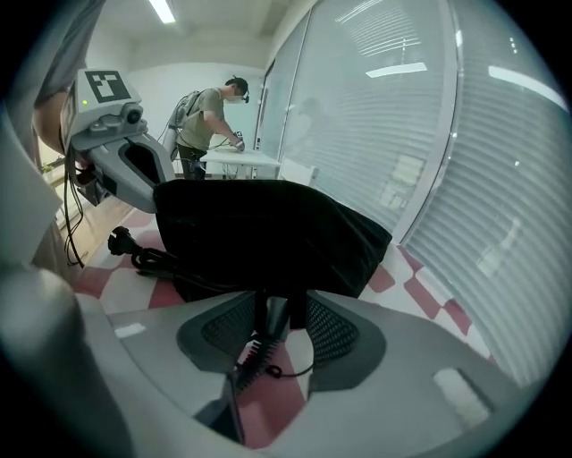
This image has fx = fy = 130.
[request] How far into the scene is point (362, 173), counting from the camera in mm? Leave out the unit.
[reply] 397
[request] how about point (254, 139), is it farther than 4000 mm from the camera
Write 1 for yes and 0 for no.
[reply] 0
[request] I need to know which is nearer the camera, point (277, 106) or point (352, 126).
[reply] point (352, 126)
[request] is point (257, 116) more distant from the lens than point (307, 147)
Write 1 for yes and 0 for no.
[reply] 1
